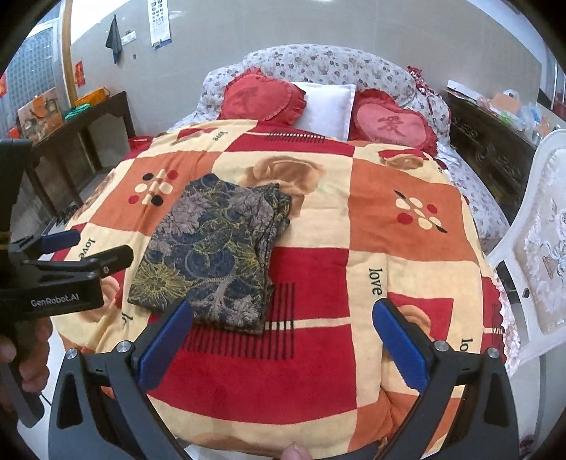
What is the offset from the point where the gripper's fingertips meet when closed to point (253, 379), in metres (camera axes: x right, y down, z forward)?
(-0.038, 0.135, 0.092)

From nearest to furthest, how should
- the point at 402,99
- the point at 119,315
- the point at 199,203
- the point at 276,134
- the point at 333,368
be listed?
1. the point at 333,368
2. the point at 119,315
3. the point at 199,203
4. the point at 276,134
5. the point at 402,99

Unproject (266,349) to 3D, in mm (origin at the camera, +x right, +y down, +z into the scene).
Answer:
(-21, 141, 249)

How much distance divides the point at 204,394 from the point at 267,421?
8.2cm

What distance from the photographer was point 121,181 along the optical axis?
1.565ft

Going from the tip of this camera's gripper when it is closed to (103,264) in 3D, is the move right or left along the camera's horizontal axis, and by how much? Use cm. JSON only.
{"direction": "left", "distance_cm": 12.4}

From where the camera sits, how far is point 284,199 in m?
0.400

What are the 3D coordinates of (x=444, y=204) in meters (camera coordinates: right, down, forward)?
(0.410, -0.084, 0.441)

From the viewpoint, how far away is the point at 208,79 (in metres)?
0.887

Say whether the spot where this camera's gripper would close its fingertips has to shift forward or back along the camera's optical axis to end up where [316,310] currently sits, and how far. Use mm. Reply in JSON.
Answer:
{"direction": "forward", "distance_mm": 158}

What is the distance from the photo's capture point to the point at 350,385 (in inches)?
8.56

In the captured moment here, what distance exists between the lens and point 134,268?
322 mm

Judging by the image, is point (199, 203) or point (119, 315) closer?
point (119, 315)

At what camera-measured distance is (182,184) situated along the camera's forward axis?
459mm

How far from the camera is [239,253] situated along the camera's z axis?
0.296m

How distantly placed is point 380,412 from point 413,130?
979 mm

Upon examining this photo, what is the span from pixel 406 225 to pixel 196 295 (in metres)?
0.391

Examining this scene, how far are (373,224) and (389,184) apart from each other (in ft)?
0.392

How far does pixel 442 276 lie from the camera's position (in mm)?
324

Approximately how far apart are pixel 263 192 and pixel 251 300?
223 millimetres

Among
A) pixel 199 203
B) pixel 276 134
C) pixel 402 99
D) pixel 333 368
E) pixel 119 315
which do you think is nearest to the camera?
pixel 333 368

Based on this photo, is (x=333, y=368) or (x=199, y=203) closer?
(x=333, y=368)

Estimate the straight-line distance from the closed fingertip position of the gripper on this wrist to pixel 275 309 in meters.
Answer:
0.170

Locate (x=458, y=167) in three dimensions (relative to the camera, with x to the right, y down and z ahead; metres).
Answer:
(0.769, -0.309, 0.691)

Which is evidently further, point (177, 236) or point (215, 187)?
point (215, 187)

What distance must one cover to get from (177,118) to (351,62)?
129.9 cm

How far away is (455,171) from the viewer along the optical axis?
659mm
